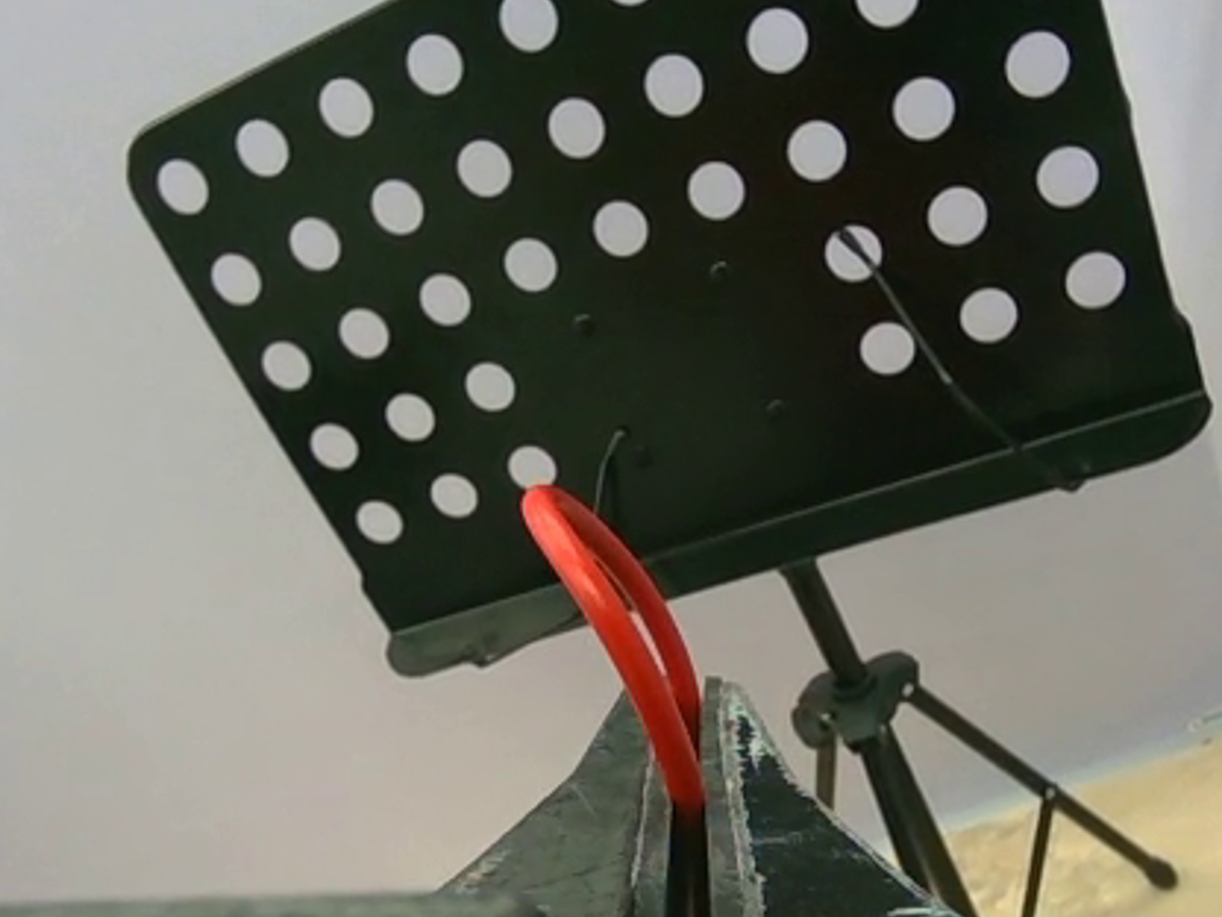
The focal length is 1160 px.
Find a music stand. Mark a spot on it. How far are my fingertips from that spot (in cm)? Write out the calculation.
Where the fingertips would meet: pixel (690, 706), depth ≈ 14.9 cm
Music stand: pixel (721, 210), depth ≈ 46.5 cm
Forward = object depth − fingertip depth = 46.5 − 14.9 = 31.6 cm
Right of the fingertips ≈ 0.9 cm
Down from the fingertips ≈ -16.2 cm
Straight-line distance = √(forward² + right² + down²) = √(31.6² + 0.9² + (-16.2)²) = 35.5 cm
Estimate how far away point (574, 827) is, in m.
0.094
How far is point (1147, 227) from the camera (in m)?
0.443
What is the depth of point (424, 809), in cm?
95.1
